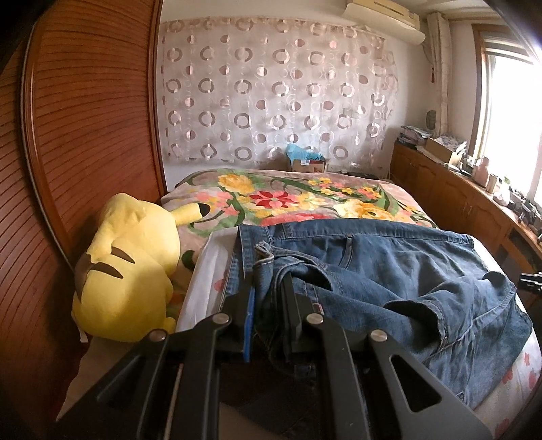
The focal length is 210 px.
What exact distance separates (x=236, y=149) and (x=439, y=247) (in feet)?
5.922

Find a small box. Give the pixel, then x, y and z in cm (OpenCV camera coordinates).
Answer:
(308,164), at (33.7, -51.4, 171.2)

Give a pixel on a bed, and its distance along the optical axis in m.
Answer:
(305, 196), 1.081 m

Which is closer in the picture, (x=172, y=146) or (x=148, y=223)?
(x=148, y=223)

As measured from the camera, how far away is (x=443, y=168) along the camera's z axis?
1.205 meters

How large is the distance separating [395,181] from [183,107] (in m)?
2.241

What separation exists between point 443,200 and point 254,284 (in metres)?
1.829

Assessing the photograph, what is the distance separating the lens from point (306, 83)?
1.510 meters

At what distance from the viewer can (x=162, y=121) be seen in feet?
5.228

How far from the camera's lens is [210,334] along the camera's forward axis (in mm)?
68

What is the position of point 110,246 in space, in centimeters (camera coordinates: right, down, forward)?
(-33.1, 4.6, 34.2)

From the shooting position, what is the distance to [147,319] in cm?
32.5

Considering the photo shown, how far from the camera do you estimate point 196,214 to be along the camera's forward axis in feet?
2.005

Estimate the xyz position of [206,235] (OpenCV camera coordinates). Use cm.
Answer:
(-22.4, 4.0, 72.7)

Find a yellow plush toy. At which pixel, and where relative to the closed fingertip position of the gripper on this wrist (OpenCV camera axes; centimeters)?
[128,267], offset (-28.2, 5.1, 21.4)

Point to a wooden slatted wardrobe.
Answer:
[84, 135]

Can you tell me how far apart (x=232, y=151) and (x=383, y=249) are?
1784 mm

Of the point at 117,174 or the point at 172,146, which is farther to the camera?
the point at 172,146

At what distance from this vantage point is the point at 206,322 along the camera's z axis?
74 mm

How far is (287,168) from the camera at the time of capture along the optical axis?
1952mm

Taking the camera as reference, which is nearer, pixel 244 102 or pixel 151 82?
pixel 151 82
